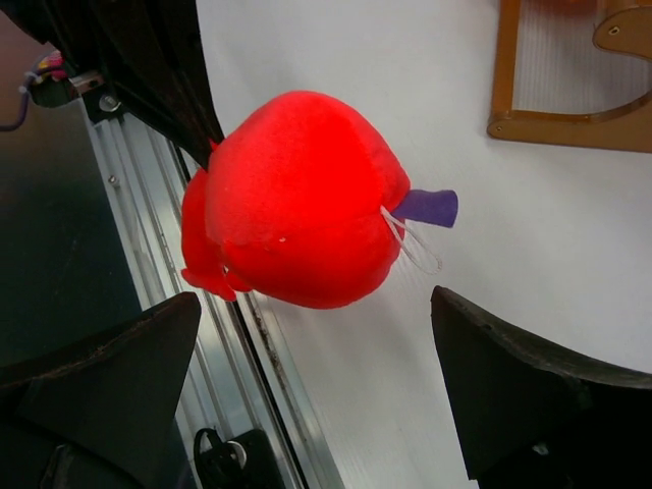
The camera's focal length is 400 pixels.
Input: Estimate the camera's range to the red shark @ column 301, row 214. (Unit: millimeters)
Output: 178 millimeters
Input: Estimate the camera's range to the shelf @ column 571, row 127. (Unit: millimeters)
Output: 376 millimeters
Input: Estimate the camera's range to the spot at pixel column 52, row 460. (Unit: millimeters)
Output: 70 millimeters
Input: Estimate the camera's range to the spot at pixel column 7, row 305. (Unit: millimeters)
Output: 456 millimeters
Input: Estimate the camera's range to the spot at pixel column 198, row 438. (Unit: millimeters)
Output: 382 millimeters
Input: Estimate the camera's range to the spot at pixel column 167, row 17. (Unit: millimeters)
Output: 195 millimeters
